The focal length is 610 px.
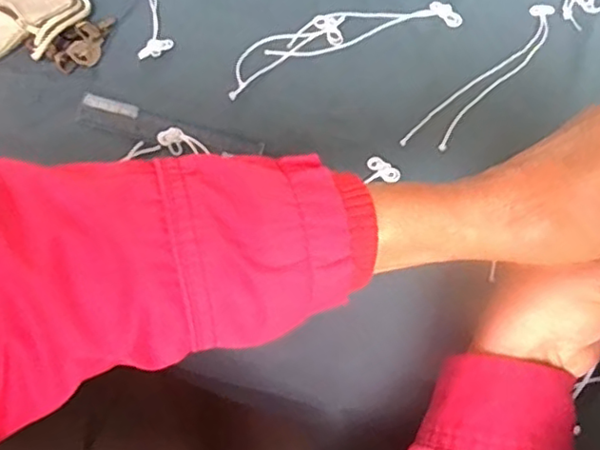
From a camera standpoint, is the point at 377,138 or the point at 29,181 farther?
the point at 377,138

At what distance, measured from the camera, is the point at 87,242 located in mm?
253

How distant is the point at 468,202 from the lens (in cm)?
28.2

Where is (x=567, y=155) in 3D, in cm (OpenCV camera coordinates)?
(12.1, -3.1, 27.8)

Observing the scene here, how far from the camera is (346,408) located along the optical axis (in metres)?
0.416

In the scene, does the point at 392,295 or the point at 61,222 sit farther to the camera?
the point at 392,295

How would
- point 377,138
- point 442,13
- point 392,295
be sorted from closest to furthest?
point 392,295 → point 377,138 → point 442,13

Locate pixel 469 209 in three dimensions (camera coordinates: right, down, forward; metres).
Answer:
(0.078, -0.006, 0.280)

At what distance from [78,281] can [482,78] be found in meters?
0.401

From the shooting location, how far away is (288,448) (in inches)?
33.50

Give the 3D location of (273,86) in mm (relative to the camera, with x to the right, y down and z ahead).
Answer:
(-22, -114, 525)

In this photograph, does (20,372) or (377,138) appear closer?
(20,372)

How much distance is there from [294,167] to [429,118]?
25.5 centimetres

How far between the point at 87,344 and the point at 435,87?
0.374 metres

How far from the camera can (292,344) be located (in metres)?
0.425

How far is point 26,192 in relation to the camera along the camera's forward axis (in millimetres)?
261

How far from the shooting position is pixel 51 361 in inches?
10.14

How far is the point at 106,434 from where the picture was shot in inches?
34.40

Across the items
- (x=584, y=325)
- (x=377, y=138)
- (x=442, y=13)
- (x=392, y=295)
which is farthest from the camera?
(x=442, y=13)

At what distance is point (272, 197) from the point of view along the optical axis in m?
0.270

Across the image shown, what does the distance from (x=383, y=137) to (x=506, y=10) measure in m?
0.196

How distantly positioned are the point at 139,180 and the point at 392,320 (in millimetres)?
220

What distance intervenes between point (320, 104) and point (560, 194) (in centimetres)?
27.1
